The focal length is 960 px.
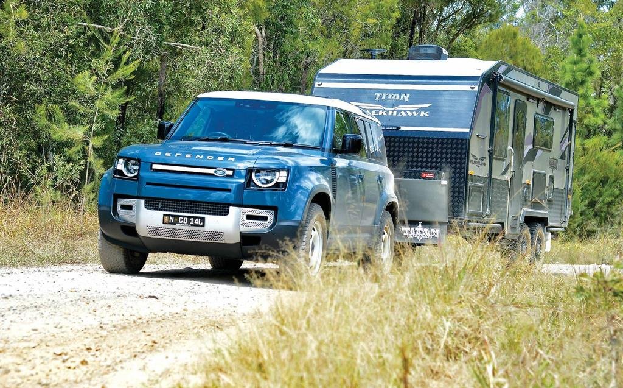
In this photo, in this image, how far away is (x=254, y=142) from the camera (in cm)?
1028

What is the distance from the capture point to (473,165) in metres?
13.6

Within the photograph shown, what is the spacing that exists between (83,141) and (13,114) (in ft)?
7.85

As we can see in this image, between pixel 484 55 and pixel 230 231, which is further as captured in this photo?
pixel 484 55

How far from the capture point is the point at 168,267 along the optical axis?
12164 millimetres

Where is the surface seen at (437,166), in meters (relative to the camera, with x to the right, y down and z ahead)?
(1.77, -0.38, 13.50)

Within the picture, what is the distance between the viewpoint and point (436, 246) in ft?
30.2

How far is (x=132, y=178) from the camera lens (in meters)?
9.62

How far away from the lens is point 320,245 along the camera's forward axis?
9.86 m

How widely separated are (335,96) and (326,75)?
408mm

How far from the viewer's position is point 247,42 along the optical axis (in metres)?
24.8

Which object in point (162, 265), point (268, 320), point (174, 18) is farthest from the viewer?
point (174, 18)

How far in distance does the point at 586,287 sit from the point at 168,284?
12.8 feet

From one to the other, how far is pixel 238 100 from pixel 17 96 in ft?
37.7

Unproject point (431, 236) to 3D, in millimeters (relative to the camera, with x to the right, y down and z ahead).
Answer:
(1631, 581, 13102)

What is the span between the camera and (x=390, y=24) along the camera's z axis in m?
38.4

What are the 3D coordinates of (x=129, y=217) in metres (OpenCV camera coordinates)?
(-1.81, 0.24, 9.55)

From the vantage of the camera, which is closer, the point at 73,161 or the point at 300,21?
the point at 73,161

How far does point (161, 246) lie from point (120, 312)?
2142mm

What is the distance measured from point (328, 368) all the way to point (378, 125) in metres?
8.10

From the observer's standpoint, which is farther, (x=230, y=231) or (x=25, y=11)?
(x=25, y=11)

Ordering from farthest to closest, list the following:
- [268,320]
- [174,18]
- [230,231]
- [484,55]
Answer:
[484,55] > [174,18] > [230,231] > [268,320]

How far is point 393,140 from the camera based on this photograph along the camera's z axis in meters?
13.8
